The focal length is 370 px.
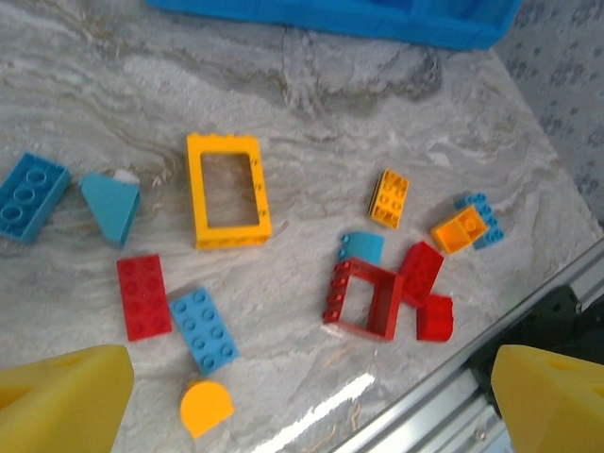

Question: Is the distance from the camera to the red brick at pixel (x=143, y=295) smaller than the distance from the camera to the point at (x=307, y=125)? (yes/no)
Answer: yes

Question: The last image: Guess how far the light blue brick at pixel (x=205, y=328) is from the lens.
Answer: 293 mm

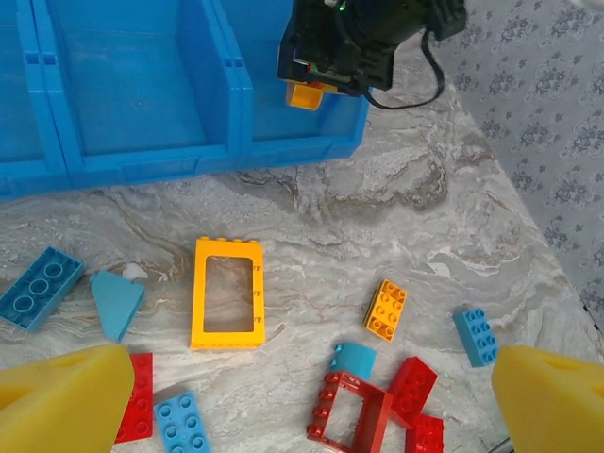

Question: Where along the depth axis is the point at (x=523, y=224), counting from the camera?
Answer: 578 mm

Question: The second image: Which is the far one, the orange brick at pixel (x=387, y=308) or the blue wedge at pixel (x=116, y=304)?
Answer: the orange brick

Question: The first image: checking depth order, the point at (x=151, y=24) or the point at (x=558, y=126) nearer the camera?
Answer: the point at (x=151, y=24)

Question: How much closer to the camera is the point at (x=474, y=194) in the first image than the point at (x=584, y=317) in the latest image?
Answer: 96 mm

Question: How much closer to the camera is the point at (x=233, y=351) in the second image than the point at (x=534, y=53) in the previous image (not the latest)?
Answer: 261 mm

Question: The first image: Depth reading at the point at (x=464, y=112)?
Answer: 512 mm

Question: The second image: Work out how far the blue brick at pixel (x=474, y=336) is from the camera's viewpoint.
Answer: 432 mm

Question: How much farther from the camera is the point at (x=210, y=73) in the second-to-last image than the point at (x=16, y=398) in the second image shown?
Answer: 316 mm

